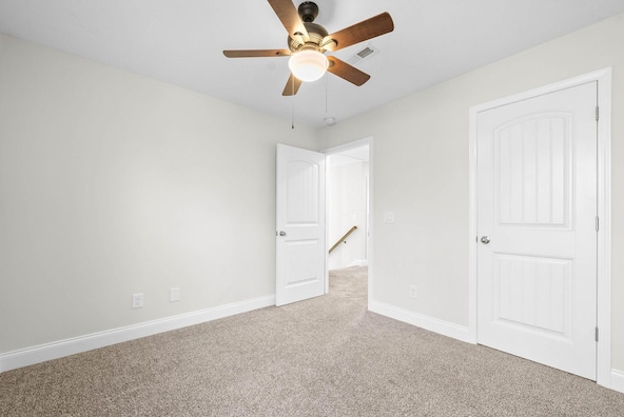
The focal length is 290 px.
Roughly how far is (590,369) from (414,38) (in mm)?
2603

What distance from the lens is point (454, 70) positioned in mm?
2602

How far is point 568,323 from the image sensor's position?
6.87 feet

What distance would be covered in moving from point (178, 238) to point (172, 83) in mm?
1535

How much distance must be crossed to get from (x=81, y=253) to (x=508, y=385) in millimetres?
3304

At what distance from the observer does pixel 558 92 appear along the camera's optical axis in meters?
2.18

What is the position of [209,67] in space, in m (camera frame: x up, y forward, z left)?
(1.23, 2.55, 0.90)

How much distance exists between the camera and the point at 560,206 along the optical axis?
7.05ft

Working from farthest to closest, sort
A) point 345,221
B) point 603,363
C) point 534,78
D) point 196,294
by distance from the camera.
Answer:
point 345,221
point 196,294
point 534,78
point 603,363

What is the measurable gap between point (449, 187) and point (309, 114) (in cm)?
189

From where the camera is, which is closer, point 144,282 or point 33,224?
point 33,224

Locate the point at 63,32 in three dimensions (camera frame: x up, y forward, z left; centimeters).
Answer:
(126, 207, 178)

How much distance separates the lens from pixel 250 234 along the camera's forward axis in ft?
11.4

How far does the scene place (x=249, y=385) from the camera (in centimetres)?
187

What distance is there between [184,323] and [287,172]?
2.07 metres

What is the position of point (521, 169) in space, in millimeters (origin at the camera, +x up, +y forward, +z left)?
(312, 2337, -1659)

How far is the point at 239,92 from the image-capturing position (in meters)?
3.04

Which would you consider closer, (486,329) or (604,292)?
(604,292)

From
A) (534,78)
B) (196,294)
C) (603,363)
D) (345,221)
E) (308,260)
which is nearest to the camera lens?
(603,363)

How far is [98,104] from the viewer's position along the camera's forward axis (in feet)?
8.06

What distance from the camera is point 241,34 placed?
2.07 m

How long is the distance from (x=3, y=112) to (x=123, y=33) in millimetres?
1031
